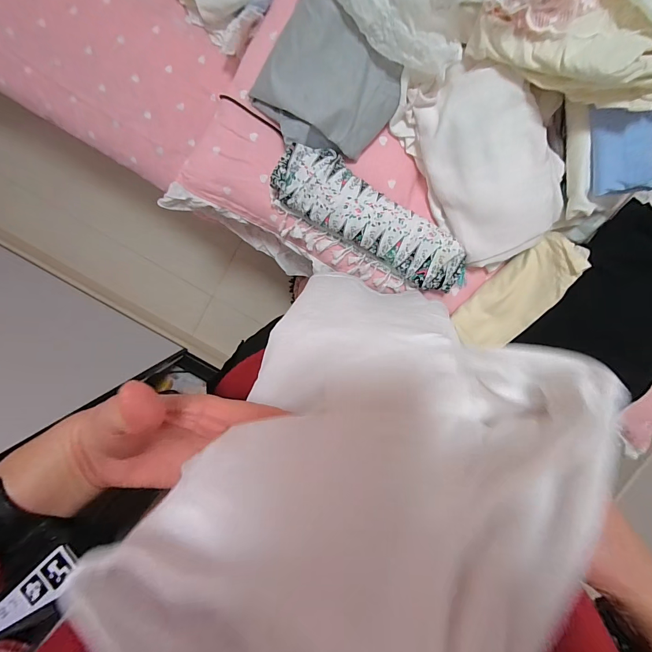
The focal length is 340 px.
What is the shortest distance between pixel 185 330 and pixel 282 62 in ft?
3.222

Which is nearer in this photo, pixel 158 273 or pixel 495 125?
pixel 495 125

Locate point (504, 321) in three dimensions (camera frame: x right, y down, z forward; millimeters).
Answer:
(296, -11, 556)

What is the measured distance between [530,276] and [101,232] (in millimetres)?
1313

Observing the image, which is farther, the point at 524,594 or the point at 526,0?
the point at 526,0

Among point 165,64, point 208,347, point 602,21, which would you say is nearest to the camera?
point 602,21

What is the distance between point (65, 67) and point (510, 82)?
77.9 centimetres

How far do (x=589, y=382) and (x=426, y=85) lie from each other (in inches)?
19.75

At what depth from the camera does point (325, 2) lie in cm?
44.4

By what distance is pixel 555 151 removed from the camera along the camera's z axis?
46.8 centimetres

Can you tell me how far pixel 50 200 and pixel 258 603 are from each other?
5.018ft

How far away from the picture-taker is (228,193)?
0.582 metres

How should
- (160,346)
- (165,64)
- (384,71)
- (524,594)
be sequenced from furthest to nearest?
1. (160,346)
2. (165,64)
3. (384,71)
4. (524,594)

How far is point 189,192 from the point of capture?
0.600m

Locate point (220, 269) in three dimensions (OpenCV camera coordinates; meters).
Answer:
(-0.372, -0.206, 1.216)

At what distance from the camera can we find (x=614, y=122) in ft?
1.356

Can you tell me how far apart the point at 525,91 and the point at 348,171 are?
0.847 feet

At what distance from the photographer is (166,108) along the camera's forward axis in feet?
2.122

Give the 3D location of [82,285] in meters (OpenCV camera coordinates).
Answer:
(-0.834, -0.146, 1.193)

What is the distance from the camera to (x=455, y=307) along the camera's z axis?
577 millimetres

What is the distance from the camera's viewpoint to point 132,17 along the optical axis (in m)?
0.606

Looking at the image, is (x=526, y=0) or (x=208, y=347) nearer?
(x=526, y=0)

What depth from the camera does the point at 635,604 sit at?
0.203 meters
